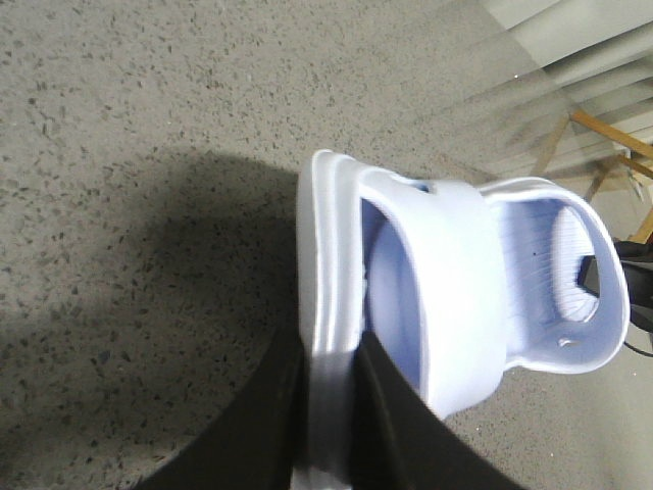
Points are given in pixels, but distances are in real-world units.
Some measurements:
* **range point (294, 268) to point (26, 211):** 11.1 cm
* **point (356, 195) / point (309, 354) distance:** 4.4 cm
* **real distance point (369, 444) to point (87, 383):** 9.7 cm
